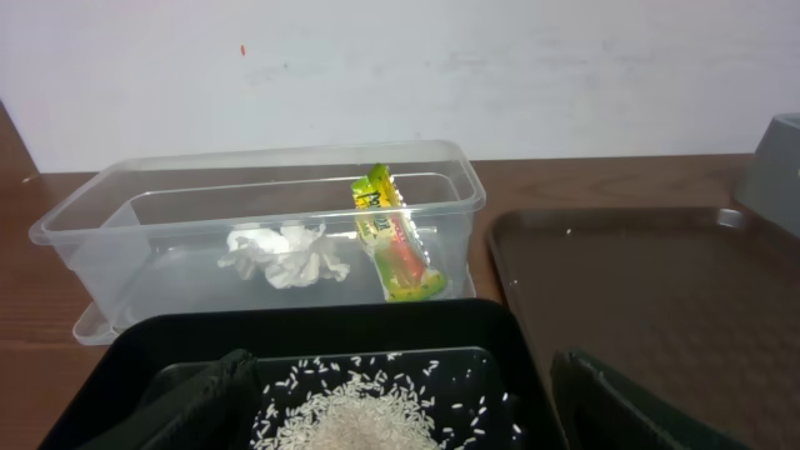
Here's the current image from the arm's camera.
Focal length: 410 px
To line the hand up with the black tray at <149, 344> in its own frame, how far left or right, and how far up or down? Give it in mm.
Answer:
left 180 millimeters, then down 129 millimeters
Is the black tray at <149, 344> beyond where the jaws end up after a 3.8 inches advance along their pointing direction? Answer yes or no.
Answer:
yes
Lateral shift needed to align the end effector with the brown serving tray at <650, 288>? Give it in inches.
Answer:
right 8.6 inches
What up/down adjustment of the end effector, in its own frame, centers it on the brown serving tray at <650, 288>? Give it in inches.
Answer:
down 5.3 inches
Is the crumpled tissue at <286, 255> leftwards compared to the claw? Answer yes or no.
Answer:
yes
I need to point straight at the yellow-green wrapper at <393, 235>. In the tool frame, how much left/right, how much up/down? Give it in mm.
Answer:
left 7 millimeters, then down 70 millimeters
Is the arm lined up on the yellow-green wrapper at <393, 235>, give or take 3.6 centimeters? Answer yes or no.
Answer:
no
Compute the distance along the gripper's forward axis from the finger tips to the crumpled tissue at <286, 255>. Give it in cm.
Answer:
19.7 centimeters
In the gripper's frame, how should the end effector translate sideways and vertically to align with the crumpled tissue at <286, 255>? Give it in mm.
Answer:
left 88 millimeters, then down 84 millimeters
